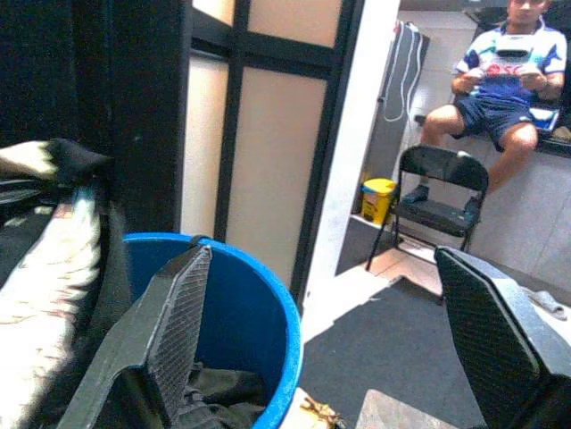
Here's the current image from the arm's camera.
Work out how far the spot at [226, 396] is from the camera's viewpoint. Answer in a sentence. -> The camera is separated from the spot at [226, 396] by 36.1 centimetres.
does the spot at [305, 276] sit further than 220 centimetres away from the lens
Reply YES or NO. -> NO
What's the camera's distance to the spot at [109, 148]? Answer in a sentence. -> The depth of the spot at [109, 148] is 43.6 centimetres.
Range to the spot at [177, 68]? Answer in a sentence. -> The depth of the spot at [177, 68] is 45.1 centimetres.
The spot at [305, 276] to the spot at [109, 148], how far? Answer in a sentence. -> Measured point to point, the spot at [305, 276] and the spot at [109, 148] are 90.0 centimetres apart.
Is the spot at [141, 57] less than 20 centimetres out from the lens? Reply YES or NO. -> NO
